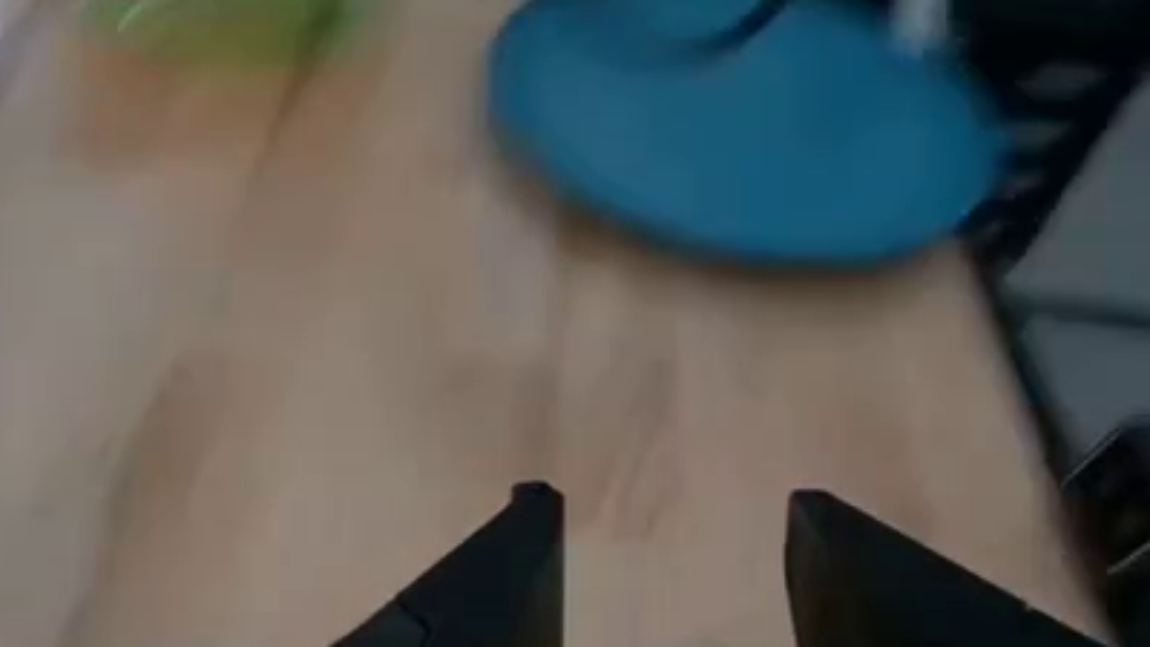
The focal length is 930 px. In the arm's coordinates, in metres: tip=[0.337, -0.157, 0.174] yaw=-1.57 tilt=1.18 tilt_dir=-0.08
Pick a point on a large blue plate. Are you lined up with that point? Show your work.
Large blue plate: pixel (743, 110)
Going straight down, the gripper lands: below the image
Offset right in the image ~ 0.088 m
Offset up in the image ~ 0.400 m
Image right, in the arm's axes = (cos(yaw), sin(yaw)) = (cos(-1.57), sin(-1.57)) = (0.001, -1.000)
Image up, in the arm's axes = (-sin(yaw), cos(yaw)) = (1.000, 0.001)
Move = offset right * image right + offset up * image up = 0.088 * (0.001, -1.000) + 0.400 * (1.000, 0.001) = (0.400, -0.088) m
Target = tip + move = (0.337, -0.157) + (0.400, -0.088) = (0.737, -0.245) m
Length of the move = sqrt(0.400**2 + (-0.088)**2) = 0.410 m
Lined up (within 0.02 m)? 0.410 >= 0.02, so no
